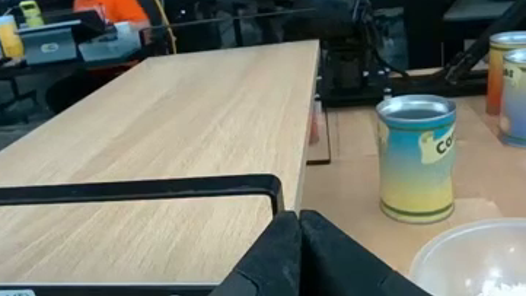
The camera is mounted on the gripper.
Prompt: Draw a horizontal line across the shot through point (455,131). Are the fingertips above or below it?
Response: Below

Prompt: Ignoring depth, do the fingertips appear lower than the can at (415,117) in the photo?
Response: Yes

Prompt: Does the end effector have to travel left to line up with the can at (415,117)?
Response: No

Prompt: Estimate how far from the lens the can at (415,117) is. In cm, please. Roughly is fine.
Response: 40 centimetres

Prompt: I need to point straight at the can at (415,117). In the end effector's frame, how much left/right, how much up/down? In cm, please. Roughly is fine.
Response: Right 13 centimetres and down 6 centimetres

